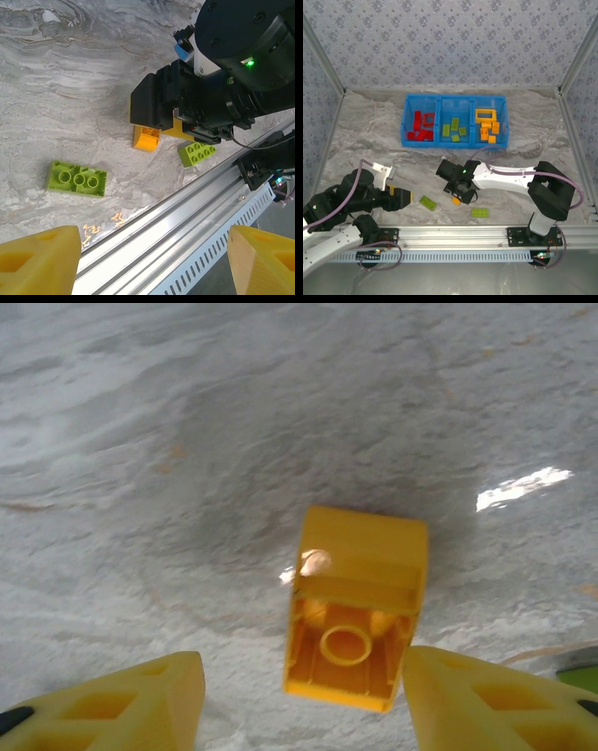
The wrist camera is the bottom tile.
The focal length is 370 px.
Question: Distance from the surface at (x=574, y=426) to the orange brick at (x=355, y=602) (m)? Tell me briefly.
Answer: About 0.066 m.

Question: closest to cam between the orange brick at (x=355, y=602) and the surface at (x=238, y=523)? Answer in a sentence.
Answer: The orange brick at (x=355, y=602) is closer.

Question: The surface at (x=574, y=426) or the surface at (x=133, y=468): which one is nearer the camera? Answer in a sentence.
Answer: The surface at (x=574, y=426) is in front.

Question: What's the camera's distance to the surface at (x=379, y=405) (m)? Answer in a sentence.
Answer: The camera is 0.091 m from the surface at (x=379, y=405).

